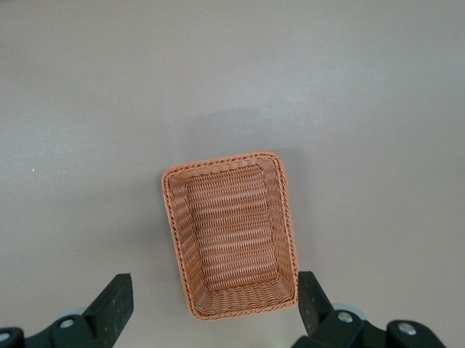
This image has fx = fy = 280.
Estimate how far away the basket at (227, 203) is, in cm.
59.2
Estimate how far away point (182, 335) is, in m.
0.68
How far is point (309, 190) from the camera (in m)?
0.62
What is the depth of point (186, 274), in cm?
59.1
